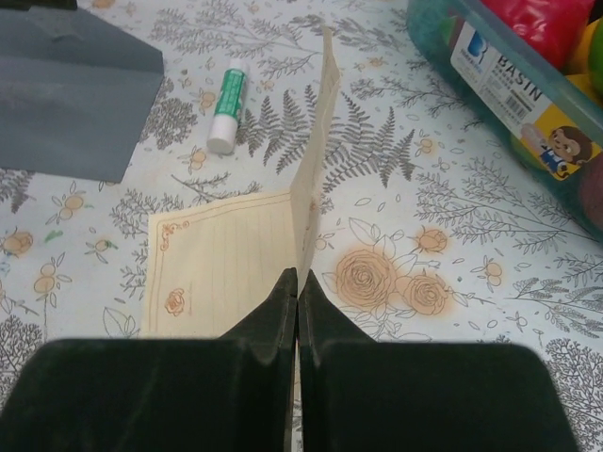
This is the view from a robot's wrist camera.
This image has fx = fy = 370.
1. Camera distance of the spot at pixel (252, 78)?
31.7 centimetres
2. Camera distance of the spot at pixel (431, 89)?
31.6 centimetres
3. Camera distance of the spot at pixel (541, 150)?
25.1 centimetres
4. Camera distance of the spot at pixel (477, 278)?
24.8 centimetres
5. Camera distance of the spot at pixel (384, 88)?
31.5 centimetres
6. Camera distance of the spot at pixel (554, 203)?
27.3 centimetres
